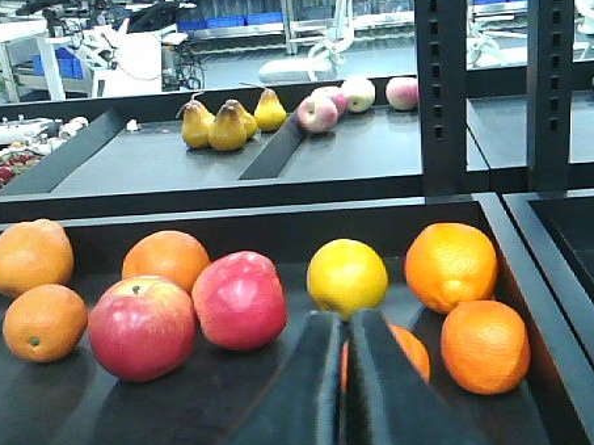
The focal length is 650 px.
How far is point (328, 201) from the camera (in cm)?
90.4
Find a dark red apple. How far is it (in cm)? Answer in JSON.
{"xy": [140, 323], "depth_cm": 57.0}
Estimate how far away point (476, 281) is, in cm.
63.0
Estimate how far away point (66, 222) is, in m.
0.822
